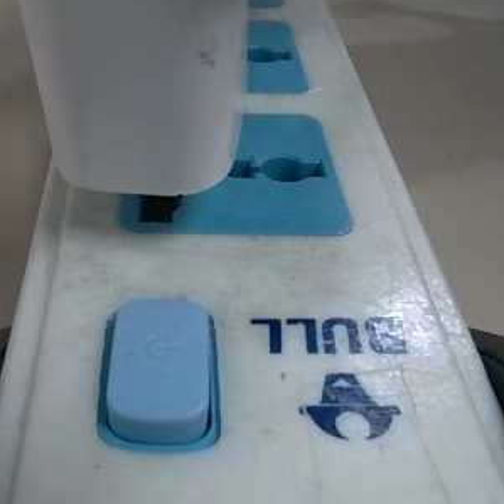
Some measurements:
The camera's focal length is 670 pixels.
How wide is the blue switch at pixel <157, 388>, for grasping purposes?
1cm or so.
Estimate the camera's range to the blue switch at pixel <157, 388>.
Approximately 7cm.
